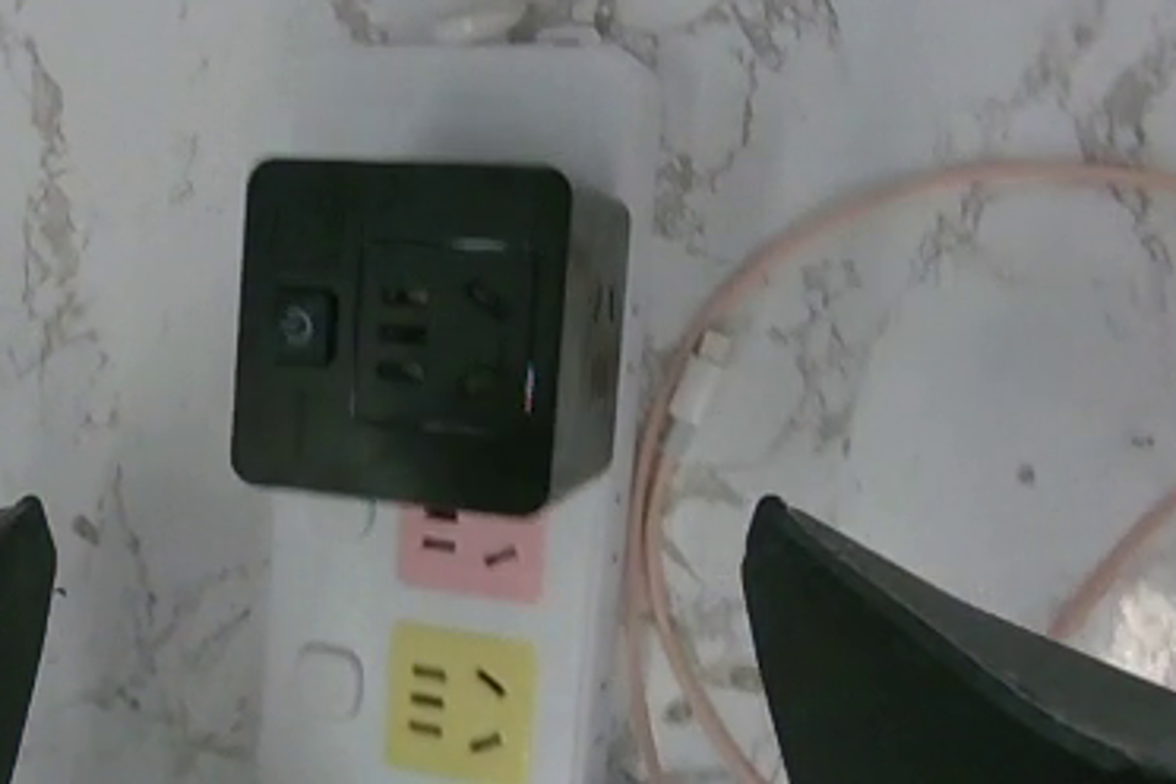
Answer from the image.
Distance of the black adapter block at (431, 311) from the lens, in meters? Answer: 0.21 meters
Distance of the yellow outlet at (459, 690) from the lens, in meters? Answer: 0.27 meters
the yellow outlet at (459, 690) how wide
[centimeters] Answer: 3 centimeters
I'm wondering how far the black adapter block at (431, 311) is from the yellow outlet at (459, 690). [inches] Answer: 4 inches
